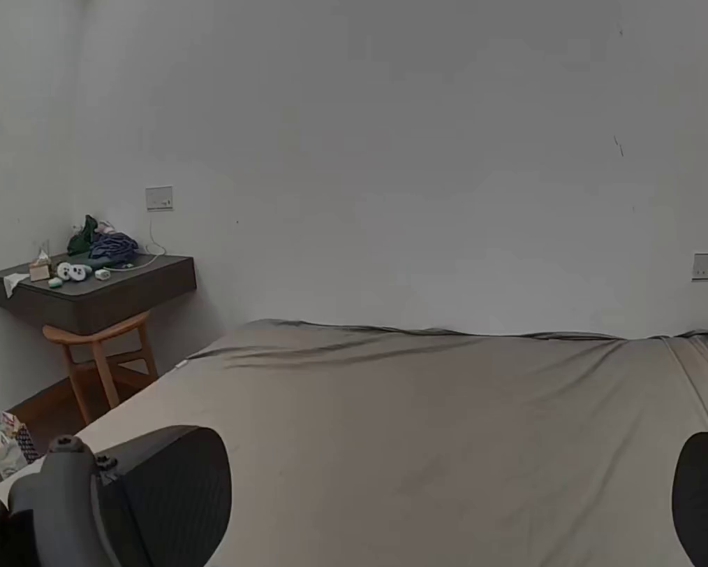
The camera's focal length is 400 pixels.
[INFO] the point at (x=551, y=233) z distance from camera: 114.5 cm
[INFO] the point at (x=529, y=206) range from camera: 114.7 cm
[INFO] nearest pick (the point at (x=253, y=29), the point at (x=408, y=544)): the point at (x=408, y=544)
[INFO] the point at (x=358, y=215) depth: 134.5 cm
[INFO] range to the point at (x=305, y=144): 134.5 cm
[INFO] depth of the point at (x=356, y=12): 116.4 cm
